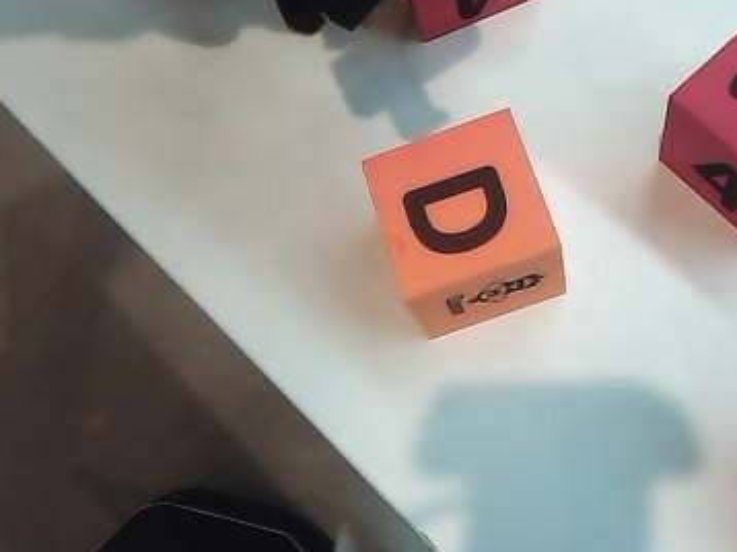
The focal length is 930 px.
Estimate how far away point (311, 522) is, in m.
1.08
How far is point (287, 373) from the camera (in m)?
0.33
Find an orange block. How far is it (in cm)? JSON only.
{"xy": [474, 248], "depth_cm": 28.4}
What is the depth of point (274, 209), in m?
0.35
